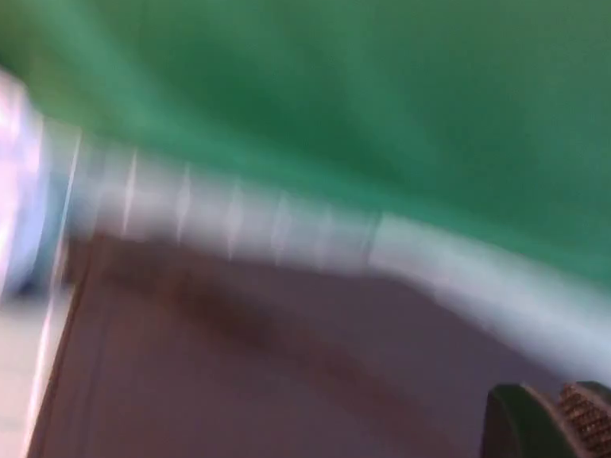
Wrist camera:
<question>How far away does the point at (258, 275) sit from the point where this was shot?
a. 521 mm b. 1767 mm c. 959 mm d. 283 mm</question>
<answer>a. 521 mm</answer>
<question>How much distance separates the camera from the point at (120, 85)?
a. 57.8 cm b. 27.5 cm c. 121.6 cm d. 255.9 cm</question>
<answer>a. 57.8 cm</answer>
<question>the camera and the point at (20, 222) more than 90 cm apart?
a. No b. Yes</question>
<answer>a. No</answer>
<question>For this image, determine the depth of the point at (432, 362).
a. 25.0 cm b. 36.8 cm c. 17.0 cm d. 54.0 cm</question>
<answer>d. 54.0 cm</answer>
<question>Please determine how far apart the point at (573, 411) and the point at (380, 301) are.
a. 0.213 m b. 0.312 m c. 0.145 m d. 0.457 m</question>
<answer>d. 0.457 m</answer>
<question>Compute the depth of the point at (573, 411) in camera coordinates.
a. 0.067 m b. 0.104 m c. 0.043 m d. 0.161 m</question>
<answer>b. 0.104 m</answer>
